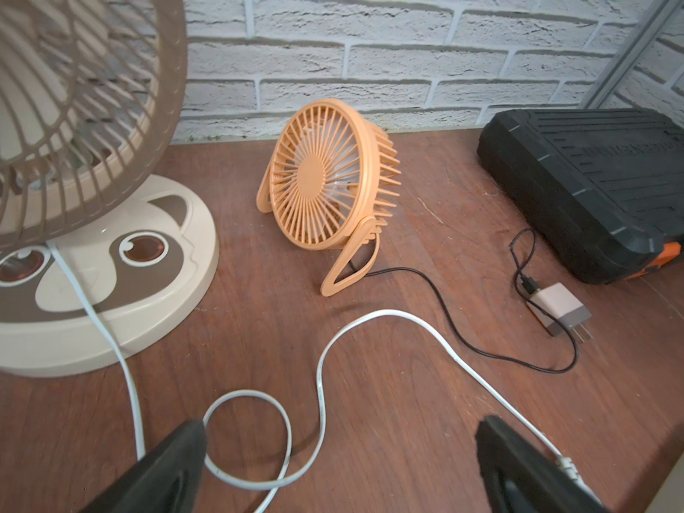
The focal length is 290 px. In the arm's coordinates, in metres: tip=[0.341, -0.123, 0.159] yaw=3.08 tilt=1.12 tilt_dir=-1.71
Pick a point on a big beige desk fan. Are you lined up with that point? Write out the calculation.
Big beige desk fan: pixel (63, 75)
Going straight down, the gripper lands at: (310, 463)
Error right in the picture ≈ -0.152 m
Error up in the picture ≈ 0.149 m
Picture right, in the arm's axes = (cos(yaw), sin(yaw)) = (cos(3.08), sin(3.08)) = (-0.998, 0.062)
Picture up, in the arm's axes = (-sin(yaw), cos(yaw)) = (-0.062, -0.998)
Move = error right * picture right + error up * picture up = -0.152 * (-0.998, 0.062) + 0.149 * (-0.062, -0.998) = (0.142, -0.158) m
Goal = tip + move = (0.341, -0.123) + (0.142, -0.158) = (0.483, -0.281) m
Distance to move = sqrt(0.142^2 + (-0.158)^2) = 0.212 m
Lined up (within 0.02 m)? 0.212 >= 0.02, so no
